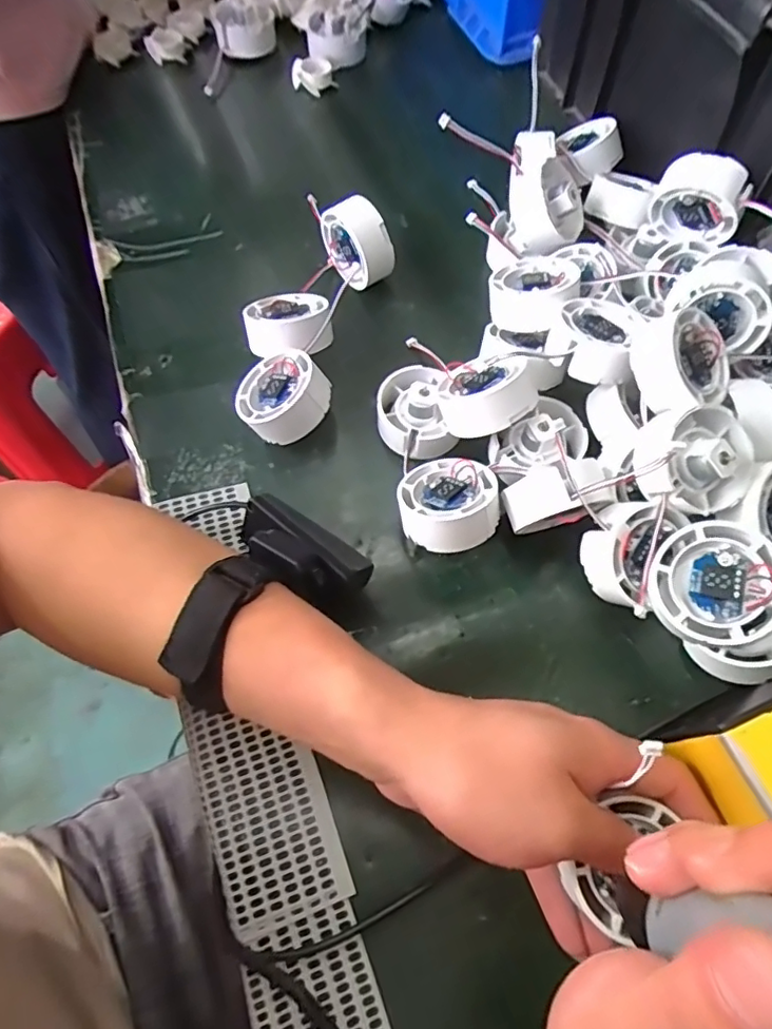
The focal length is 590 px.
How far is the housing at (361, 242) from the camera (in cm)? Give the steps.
Opposite edges: (337, 202), (380, 280)
Actual size ≈ 6.1 cm
Size in pixels = √((380 - 337)² + (280 - 202)²) = 89 px
Depth = focal length × actual size / size in pixels = 590 × 6.1 / 89 = 40.4 cm
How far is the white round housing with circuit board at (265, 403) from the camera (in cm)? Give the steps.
Opposite edges: (316, 365), (251, 430)
Actual size ≈ 5.6 cm
Size in pixels = √((316 - 251)² + (430 - 365)²) = 92 px
Depth = focal length × actual size / size in pixels = 590 × 5.6 / 92 = 35.9 cm
